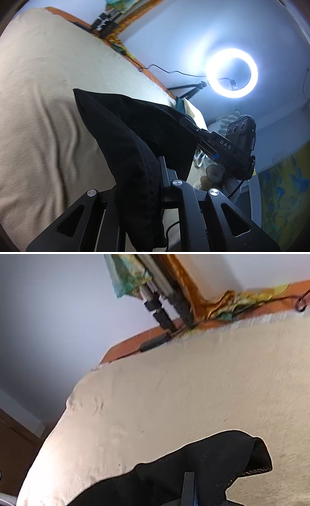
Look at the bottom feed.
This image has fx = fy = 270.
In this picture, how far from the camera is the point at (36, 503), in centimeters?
39.3 cm, roughly.
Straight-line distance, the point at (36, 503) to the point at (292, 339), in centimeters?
approx 46.2 cm
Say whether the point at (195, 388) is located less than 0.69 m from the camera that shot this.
yes
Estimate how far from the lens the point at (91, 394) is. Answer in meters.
The depth is 0.536 m.
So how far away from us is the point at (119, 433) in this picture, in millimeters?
About 366 mm.
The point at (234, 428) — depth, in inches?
It's about 9.4 in away.
